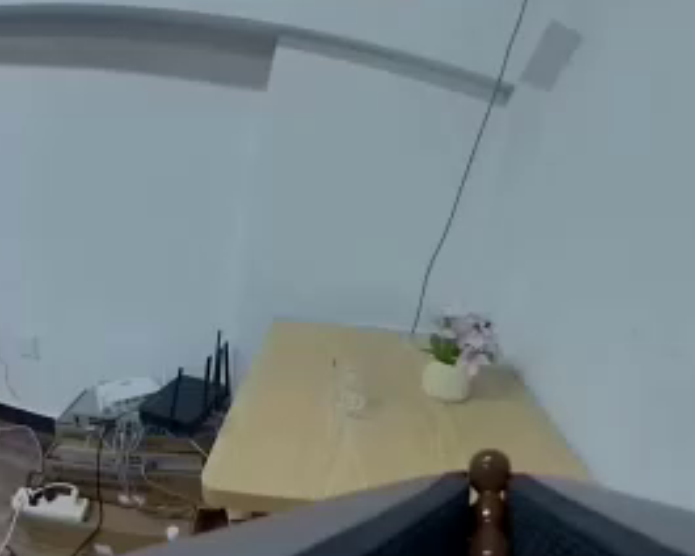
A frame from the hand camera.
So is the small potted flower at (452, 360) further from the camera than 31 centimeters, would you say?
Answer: Yep
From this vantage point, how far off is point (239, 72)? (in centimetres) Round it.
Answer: 113
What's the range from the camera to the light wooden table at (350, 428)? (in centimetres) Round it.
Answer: 66
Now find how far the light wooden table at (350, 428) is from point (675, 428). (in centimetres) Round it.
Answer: 52
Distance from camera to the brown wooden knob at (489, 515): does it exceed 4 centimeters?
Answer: Yep
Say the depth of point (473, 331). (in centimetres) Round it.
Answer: 74
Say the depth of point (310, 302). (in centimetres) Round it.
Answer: 120
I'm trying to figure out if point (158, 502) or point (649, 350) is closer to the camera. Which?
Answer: point (649, 350)
